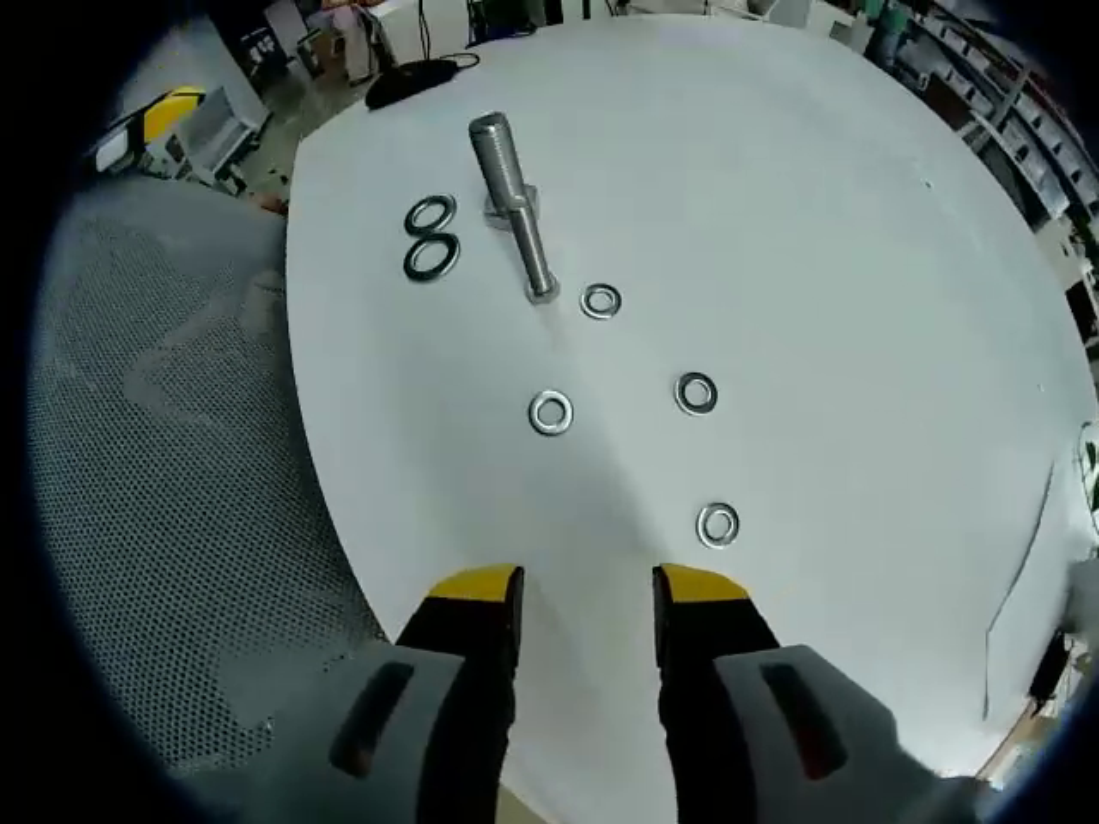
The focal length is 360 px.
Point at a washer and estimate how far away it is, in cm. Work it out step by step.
Pixel: (546, 395)
Endpoints: (551, 390), (551, 435)
Size in the image = 435 − 390 = 45 px
Physical size ≈ 2.0 cm
Depth = focal length × physical size / size in the image = 360 × 2.0 / 45 = 16.0 cm
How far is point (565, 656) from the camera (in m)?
0.13
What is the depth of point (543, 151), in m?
0.20
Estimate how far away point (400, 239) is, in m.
0.19
